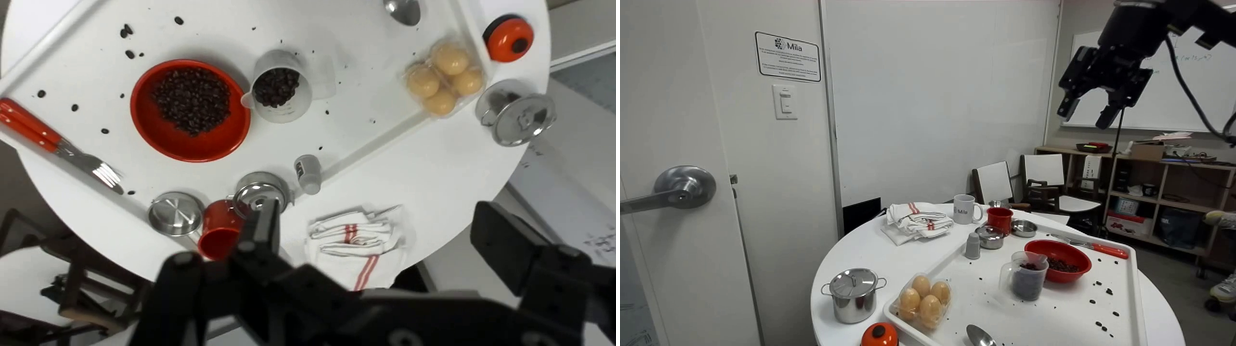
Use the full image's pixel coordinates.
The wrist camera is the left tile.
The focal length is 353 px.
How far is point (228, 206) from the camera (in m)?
0.656
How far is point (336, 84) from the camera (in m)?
0.555
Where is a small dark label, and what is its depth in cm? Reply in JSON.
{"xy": [300, 171], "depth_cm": 61.8}
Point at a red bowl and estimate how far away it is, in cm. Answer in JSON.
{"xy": [206, 146], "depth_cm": 55.7}
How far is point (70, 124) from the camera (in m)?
0.530
